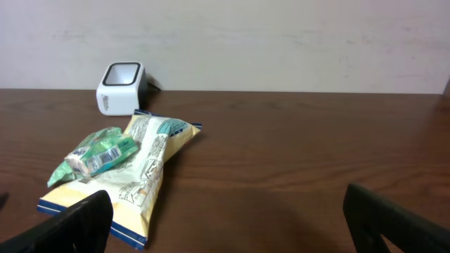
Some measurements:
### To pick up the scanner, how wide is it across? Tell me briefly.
Edge to edge, the scanner spans 9.8 cm.

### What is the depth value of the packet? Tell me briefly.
The estimated depth of the packet from the camera is 28.7 cm.

